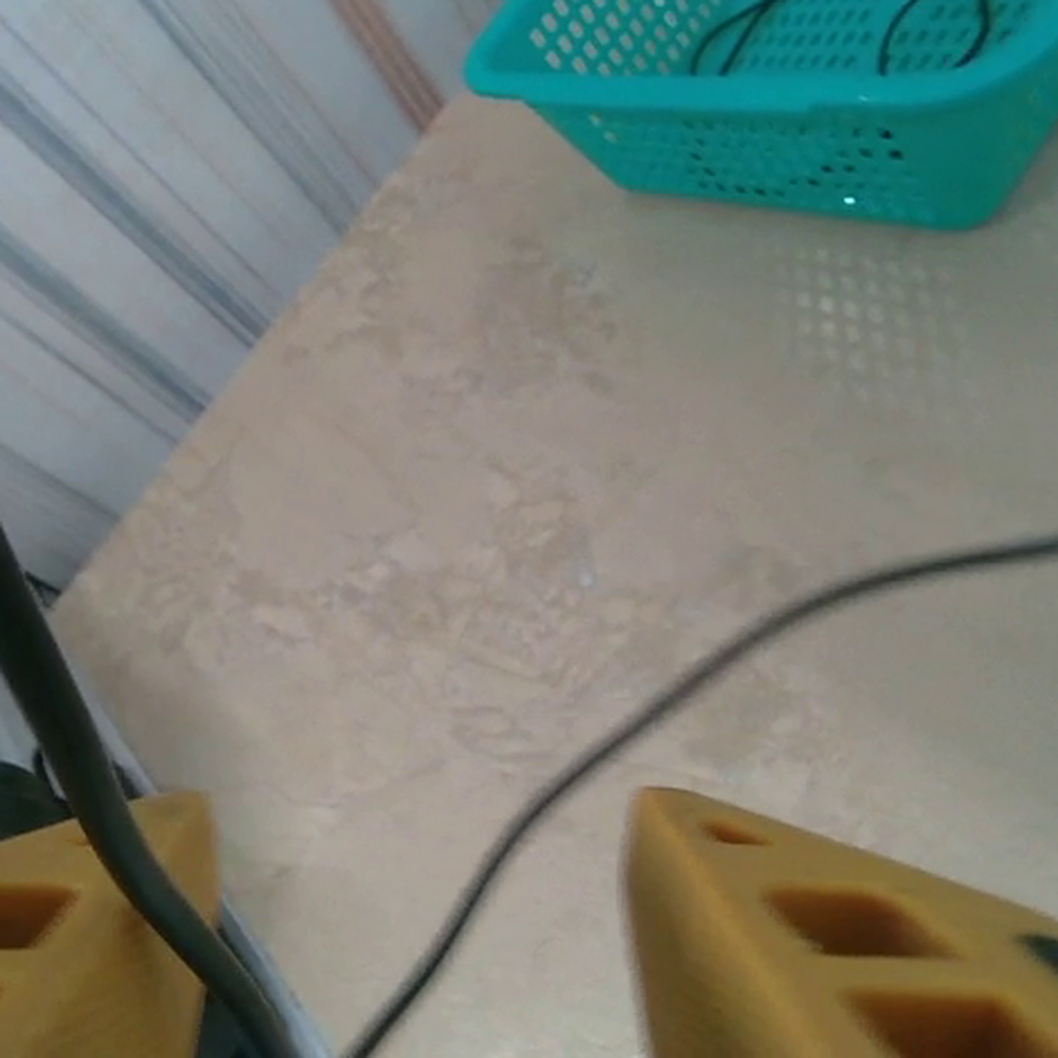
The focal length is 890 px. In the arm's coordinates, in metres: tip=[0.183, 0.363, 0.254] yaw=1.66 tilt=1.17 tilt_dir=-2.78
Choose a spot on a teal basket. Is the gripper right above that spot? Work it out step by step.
Teal basket: pixel (919, 113)
Going straight down, the gripper lands at: (860, 1034)
Gap right in the picture: about 0.101 m
Gap up in the picture: about 0.239 m
Picture right, in the arm's axes = (cos(yaw), sin(yaw)) = (cos(1.66), sin(1.66)) = (-0.089, 0.996)
Picture up, in the arm's axes = (-sin(yaw), cos(yaw)) = (-0.996, -0.089)
Move = gap right * picture right + gap up * picture up = 0.101 * (-0.089, 0.996) + 0.239 * (-0.996, -0.089) = (-0.247, 0.079) m
New position = tip + move = (0.183, 0.363) + (-0.247, 0.079) = (-0.064, 0.442) m
Length of the move = sqrt((-0.247)^2 + 0.079^2) = 0.259 m
Lined up (within 0.02 m)? 0.259 >= 0.02, so no
